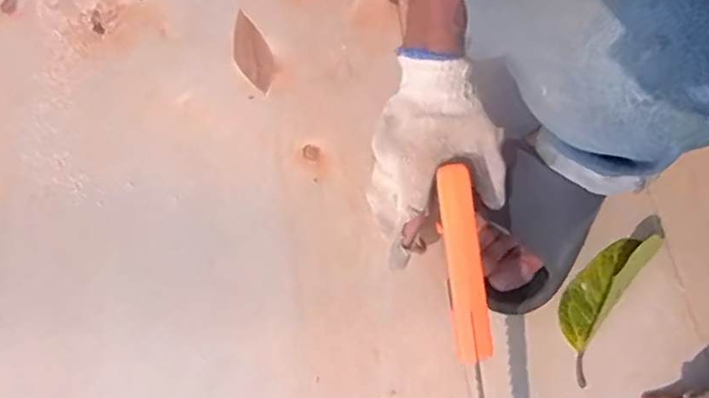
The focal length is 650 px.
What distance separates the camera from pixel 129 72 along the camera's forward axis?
0.704 m

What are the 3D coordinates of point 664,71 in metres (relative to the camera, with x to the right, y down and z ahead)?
(0.105, -0.043, 0.219)

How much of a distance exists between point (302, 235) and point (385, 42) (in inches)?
9.42

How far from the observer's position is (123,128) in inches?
26.37

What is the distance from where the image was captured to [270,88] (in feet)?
2.278

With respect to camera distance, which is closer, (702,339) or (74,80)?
(702,339)

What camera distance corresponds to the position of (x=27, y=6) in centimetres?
75.1

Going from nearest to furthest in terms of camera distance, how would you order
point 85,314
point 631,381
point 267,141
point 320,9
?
point 631,381
point 85,314
point 267,141
point 320,9

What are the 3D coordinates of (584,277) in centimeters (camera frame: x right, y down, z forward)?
(20.8, 7.1, 58.5)

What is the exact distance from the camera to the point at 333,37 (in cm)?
72.4

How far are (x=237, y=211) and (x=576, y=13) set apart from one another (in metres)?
0.464

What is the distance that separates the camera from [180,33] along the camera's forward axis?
730 millimetres

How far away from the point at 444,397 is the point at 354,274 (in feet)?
0.444

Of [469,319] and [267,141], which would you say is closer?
[469,319]

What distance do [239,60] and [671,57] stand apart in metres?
0.553

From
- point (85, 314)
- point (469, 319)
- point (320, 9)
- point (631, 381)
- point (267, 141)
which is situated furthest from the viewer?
point (320, 9)

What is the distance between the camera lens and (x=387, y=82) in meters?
0.685

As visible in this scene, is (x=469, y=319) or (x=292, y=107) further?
(x=292, y=107)

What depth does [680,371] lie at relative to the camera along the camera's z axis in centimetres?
54.2

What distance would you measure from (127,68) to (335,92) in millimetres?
224

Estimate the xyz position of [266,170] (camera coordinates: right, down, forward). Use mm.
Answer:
(-87, -28, 651)

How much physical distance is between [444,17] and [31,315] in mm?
441

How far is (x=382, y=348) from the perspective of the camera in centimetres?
56.6
